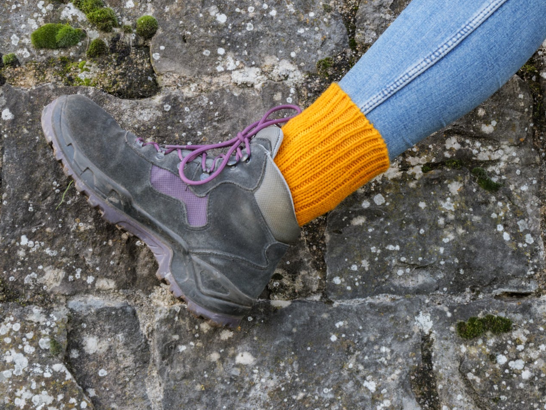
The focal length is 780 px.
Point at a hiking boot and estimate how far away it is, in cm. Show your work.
Location: (186, 201)
Edge pixels: (43, 110), (278, 260)
Size in the image = √((278 - 43)² + (260 - 110)²) = 279 px
Real size ≈ 26.8 cm
Depth = focal length · real size / size in the image = 780 · 26.8 / 279 = 74.9 cm
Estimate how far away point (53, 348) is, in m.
0.793
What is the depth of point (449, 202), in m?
0.829
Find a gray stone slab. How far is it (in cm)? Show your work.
Location: (446, 213)
Edge pixels: (330, 296), (533, 149)
Size in the image = √((533 - 330)² + (296 - 149)²) = 251 px
Real size ≈ 26.6 cm
Depth = focal length · real size / size in the image = 780 · 26.6 / 251 = 82.7 cm
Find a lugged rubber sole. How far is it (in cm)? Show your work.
Location: (132, 229)
Edge pixels: (41, 114), (219, 325)
Size in the image = √((219 - 41)² + (325 - 114)²) = 276 px
Real size ≈ 26.7 cm
Depth = focal length · real size / size in the image = 780 · 26.7 / 276 = 75.5 cm
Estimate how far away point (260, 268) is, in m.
0.750
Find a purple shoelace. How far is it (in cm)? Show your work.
Location: (228, 145)
Edge pixels: (178, 167), (299, 111)
Size in the image = √((299 - 178)² + (167 - 111)²) = 133 px
Real size ≈ 13.1 cm
Depth = focal length · real size / size in the image = 780 · 13.1 / 133 = 76.8 cm
